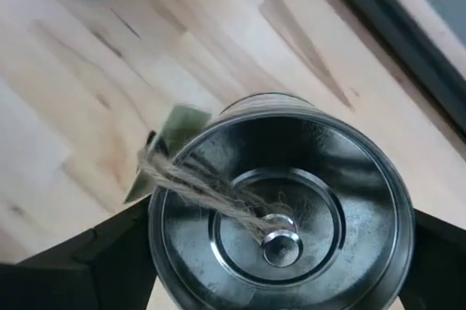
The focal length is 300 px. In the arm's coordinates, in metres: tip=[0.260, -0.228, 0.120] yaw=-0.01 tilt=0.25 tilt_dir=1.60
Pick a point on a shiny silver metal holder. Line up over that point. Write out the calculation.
Shiny silver metal holder: at (279, 217)
Spot straight below the gripper: (269, 205)
Gap right in the picture ≈ 0.000 m
Gap up in the picture ≈ 0.004 m
Picture right, in the arm's axes = (cos(yaw), sin(yaw)) = (cos(-0.01), sin(-0.01)) = (1.000, -0.010)
Picture up, in the arm's axes = (-sin(yaw), cos(yaw)) = (0.010, 1.000)
Move = gap right × picture right + gap up × picture up = 0.000 × (1.000, -0.010) + 0.004 × (0.010, 1.000) = (0.000, 0.004) m
New position = tip + move = (0.260, -0.228) + (0.000, 0.004) = (0.260, -0.224) m
Distance to move = √(0.000² + 0.004²) = 0.004 m
Lined up to begin with (within 0.02 m)? 0.004 < 0.02, so yes
